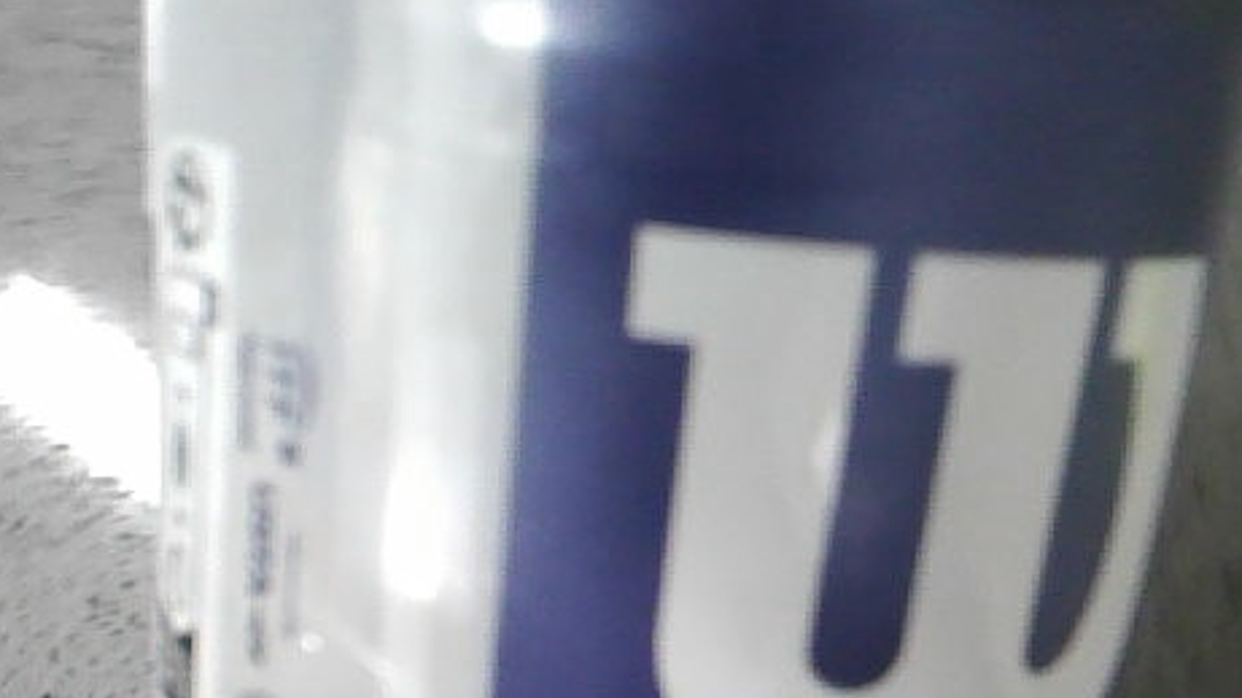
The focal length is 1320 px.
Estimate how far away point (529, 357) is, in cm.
6.4
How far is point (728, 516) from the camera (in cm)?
6.6
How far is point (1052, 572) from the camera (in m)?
0.072
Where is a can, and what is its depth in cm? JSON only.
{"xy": [685, 222], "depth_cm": 6.2}
